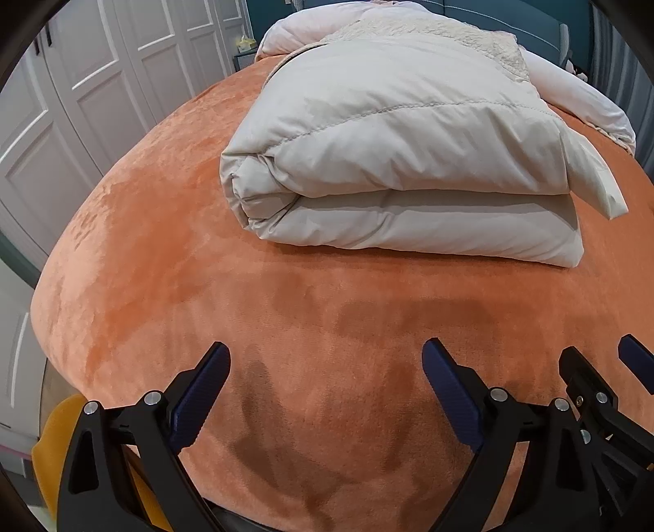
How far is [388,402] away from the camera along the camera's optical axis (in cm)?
10.8

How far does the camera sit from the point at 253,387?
0.12 m

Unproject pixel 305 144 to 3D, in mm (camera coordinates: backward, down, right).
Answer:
(-96, -55, -9)

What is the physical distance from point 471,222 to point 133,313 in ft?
0.77

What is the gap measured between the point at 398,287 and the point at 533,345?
0.10 m

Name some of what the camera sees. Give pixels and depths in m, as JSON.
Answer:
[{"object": "orange bed cover", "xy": [163, 266], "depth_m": 0.167}]

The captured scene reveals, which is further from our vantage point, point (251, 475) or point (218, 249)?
point (218, 249)

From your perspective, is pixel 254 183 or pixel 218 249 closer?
pixel 254 183

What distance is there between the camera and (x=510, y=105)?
0.216 ft

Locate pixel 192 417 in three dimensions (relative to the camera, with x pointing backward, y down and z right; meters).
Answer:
(-0.069, 0.050, -0.048)

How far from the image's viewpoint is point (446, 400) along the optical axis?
0.266 feet

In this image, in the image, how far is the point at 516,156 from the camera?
7.7 cm

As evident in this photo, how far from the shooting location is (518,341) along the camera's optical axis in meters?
0.12

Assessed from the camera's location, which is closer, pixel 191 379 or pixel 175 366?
pixel 191 379

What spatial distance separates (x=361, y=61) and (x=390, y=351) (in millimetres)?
148

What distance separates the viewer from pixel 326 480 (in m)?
0.09

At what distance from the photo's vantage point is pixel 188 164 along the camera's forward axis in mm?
255

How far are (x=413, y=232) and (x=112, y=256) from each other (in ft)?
0.87
